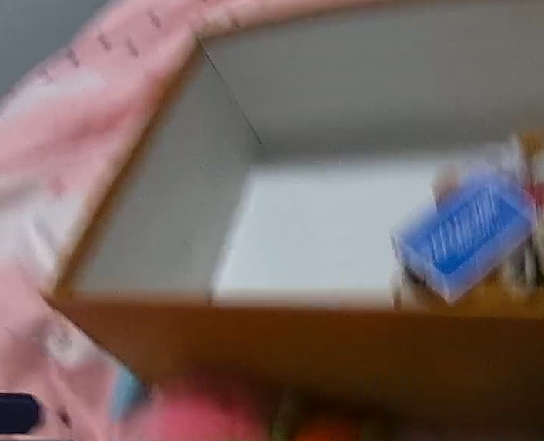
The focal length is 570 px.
Give me the range from the camera to the surface at (187, 255).
33.7 cm
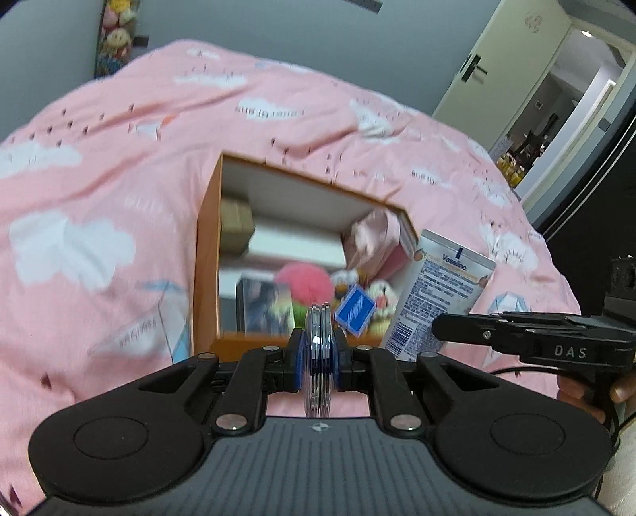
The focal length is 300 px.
Give me the range from the camera to the surface at (106, 370).
19.2 cm
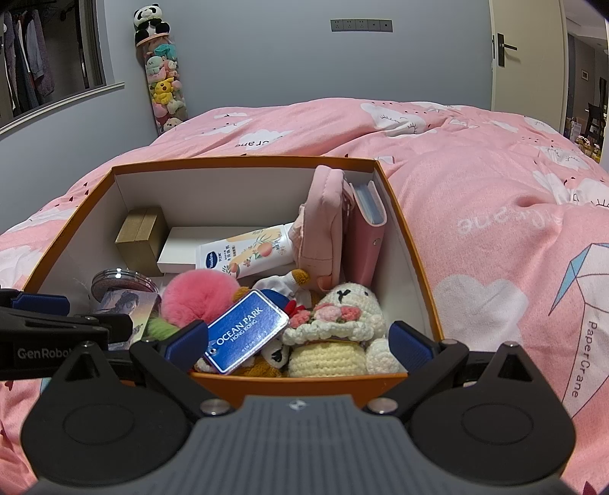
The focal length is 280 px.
Give me the range from the camera to the surface at (344, 52).
157.8 cm
